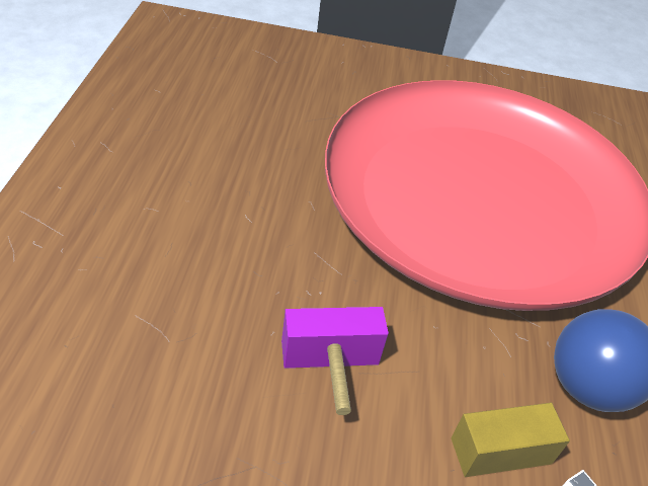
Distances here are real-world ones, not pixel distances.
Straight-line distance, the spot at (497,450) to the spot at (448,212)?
9.1 inches
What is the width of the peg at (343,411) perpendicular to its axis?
0.4 inches
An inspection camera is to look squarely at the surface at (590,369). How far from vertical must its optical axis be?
63 degrees
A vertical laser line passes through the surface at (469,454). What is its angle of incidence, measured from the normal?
90 degrees
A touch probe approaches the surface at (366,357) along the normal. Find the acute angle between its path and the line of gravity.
90 degrees
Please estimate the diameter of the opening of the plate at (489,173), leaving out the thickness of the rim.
10.8 inches
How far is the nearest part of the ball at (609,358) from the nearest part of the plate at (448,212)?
0.7 inches
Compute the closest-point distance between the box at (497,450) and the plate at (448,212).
3.0 inches
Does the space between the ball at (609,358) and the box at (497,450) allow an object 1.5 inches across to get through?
no
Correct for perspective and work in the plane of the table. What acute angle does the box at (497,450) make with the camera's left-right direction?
11 degrees
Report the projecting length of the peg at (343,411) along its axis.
1.8 inches
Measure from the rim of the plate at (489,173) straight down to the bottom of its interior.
1.1 inches
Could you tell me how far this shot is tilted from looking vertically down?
44 degrees
